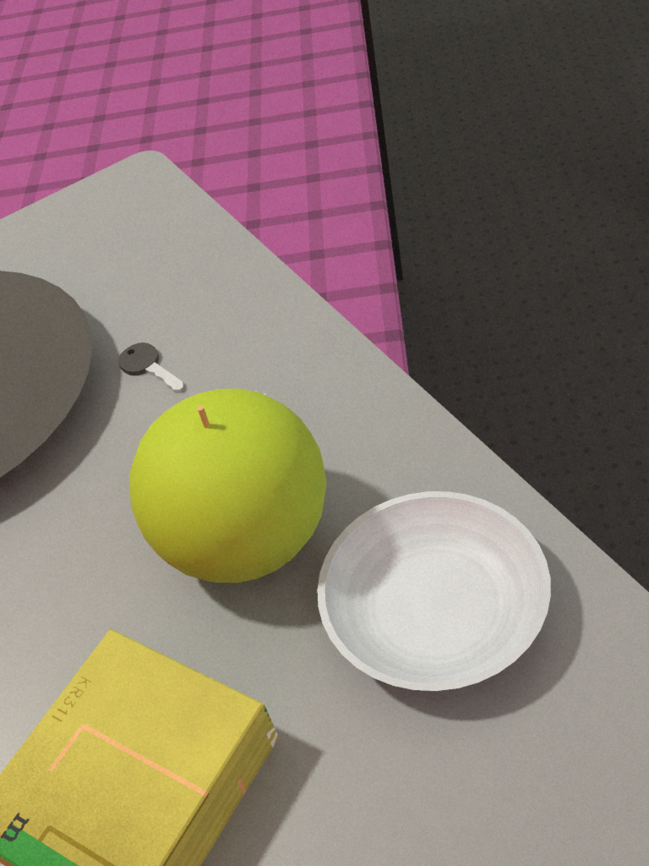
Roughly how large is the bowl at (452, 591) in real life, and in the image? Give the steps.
True size ≈ 8.9 cm
Opposite edges: (318, 591), (550, 591)
Size in the image = 550 − 318 = 232 px
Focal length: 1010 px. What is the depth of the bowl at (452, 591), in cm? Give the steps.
Depth = focal length × true size ÷ size in the image = 1010 × 8.9 ÷ 232 = 38.7 cm
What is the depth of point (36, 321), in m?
0.545
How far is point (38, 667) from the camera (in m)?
0.415
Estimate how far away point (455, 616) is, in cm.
39.6
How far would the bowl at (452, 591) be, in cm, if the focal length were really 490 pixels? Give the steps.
Depth = focal length × true size ÷ size in the image = 490 × 8.9 ÷ 232 = 18.8 cm
